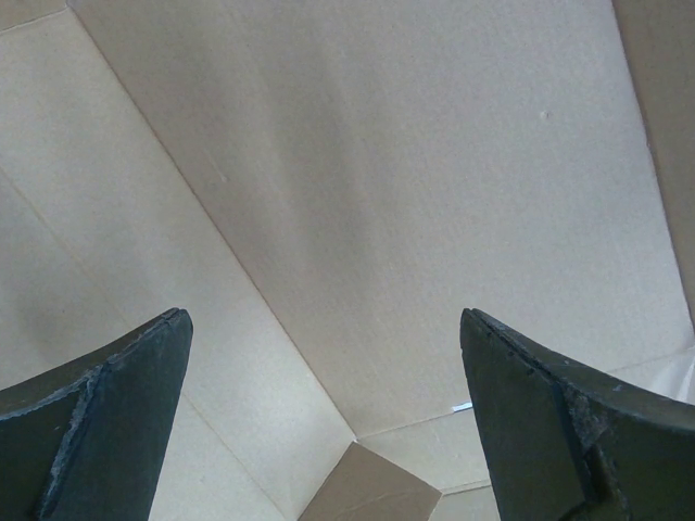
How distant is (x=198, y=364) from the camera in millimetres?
212

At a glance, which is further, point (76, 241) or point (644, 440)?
point (76, 241)

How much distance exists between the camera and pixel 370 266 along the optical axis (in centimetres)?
21.9

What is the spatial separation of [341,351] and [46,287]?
0.138 meters

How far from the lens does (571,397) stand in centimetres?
8.3

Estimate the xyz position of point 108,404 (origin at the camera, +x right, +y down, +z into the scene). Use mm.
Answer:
(-48, 29, 90)

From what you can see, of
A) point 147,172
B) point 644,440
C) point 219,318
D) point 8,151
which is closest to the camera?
point 644,440

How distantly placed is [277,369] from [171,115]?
133 millimetres

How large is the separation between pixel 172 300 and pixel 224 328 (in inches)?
1.17

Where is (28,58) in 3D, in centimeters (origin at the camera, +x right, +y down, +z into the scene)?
(-12.2, -7.8, 17.2)

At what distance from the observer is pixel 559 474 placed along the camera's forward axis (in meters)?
0.086

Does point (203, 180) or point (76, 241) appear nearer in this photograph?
point (76, 241)

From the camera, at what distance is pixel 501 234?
211mm

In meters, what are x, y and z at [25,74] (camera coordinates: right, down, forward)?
(-0.123, -0.071, 0.171)

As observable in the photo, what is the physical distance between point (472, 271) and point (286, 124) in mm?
107

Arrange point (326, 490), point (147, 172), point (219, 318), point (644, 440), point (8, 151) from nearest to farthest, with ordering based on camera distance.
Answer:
point (644, 440)
point (8, 151)
point (147, 172)
point (219, 318)
point (326, 490)

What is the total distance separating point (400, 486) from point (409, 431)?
3.0cm

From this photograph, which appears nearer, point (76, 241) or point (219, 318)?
point (76, 241)

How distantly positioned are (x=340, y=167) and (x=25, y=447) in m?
0.161

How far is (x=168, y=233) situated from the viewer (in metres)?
0.207

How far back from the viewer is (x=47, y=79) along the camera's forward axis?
0.176 m

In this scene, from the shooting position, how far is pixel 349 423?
27.2cm

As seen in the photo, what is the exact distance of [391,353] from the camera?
0.241m
